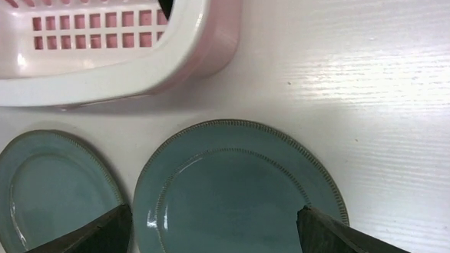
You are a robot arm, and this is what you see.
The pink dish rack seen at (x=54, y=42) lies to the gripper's left.
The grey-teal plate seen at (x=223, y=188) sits 15cm from the gripper's fingertips.
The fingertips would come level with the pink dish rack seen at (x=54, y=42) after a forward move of 24cm.
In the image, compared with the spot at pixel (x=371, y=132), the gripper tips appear lower.
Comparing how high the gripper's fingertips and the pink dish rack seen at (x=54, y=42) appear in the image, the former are lower.
